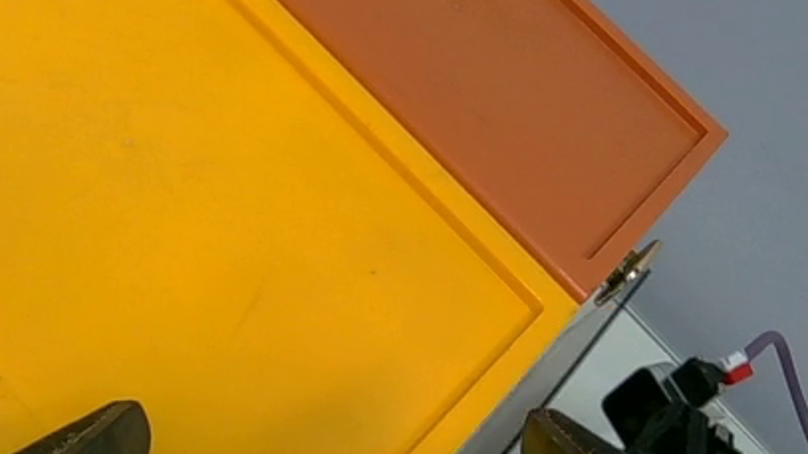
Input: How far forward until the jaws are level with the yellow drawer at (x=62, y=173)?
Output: approx. 6.6 cm
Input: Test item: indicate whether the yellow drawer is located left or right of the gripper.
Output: left
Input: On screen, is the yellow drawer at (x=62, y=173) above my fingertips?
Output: yes
